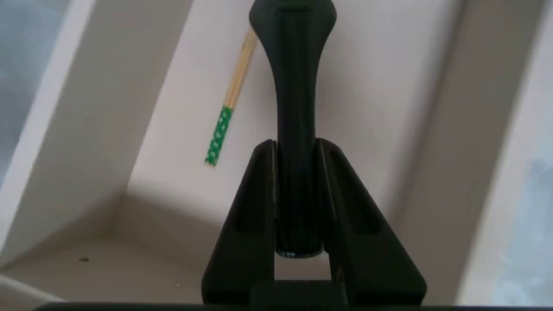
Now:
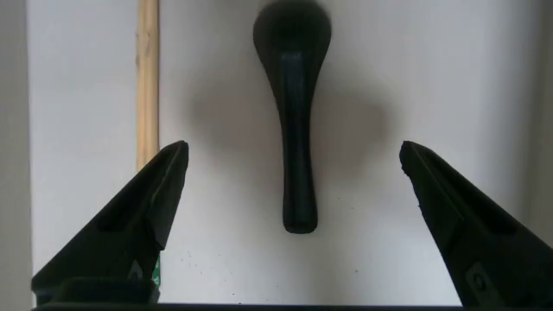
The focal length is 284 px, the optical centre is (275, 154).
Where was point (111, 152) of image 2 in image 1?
[211, 85]
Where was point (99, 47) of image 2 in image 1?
[223, 32]
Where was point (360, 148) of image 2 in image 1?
[340, 121]
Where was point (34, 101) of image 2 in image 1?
[178, 47]
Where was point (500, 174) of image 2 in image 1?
[404, 155]
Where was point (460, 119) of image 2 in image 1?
[391, 122]
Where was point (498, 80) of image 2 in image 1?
[414, 109]
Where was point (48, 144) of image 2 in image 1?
[178, 71]
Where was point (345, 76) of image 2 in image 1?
[342, 84]
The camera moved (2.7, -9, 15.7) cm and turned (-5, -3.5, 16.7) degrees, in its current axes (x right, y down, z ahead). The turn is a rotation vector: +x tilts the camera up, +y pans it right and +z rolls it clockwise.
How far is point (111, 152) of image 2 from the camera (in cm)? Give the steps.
Match in image 1: (211, 85)
Lens distortion: small
Corrected for the turn = (211, 85) rotated by (5, 3.5, -16.7) degrees = (207, 79)
Parallax in x = 207 - 111 = 96 px
Pixels from centre = 207 - 275 = -68 px
Depth = (focal length * move right - pixels from centre * move ahead) / parallax = (284 * 2.7 - (-68) * 15.7) / 96 = (766.8 - (-1067.6)) / 96 = 1834.4 / 96 = 19.1 cm
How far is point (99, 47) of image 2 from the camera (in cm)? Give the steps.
Match in image 1: (223, 32)
Lens distortion: small
Corrected for the turn = (223, 32) rotated by (5, 3.5, -16.7) degrees = (202, 22)
Parallax in x = 202 - 99 = 103 px
Pixels from centre = 202 - 275 = -73 px
Depth = (focal length * move right - pixels from centre * move ahead) / parallax = (284 * 2.7 - (-73) * 15.7) / 103 = (766.8 - (-1146.1)) / 103 = 1912.9 / 103 = 18.6 cm
